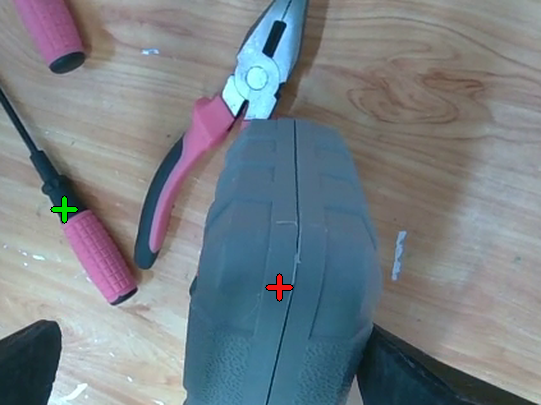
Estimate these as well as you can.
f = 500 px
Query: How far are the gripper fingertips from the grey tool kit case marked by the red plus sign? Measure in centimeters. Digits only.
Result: 4.1
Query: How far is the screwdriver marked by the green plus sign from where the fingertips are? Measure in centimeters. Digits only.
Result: 16.4
